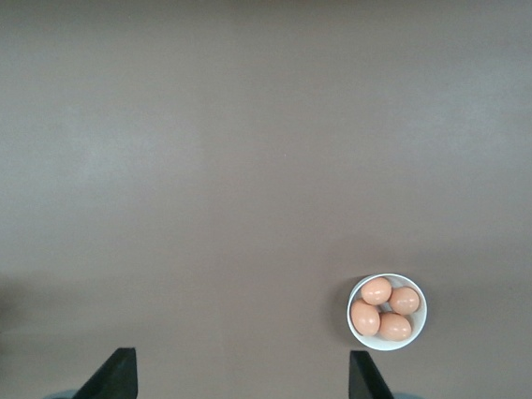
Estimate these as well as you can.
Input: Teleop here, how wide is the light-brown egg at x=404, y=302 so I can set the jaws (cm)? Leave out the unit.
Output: 4.2
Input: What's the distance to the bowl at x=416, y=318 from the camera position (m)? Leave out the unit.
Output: 0.545
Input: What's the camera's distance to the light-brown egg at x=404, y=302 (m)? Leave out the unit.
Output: 0.533
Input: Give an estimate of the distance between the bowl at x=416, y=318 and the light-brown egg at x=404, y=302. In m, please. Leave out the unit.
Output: 0.039
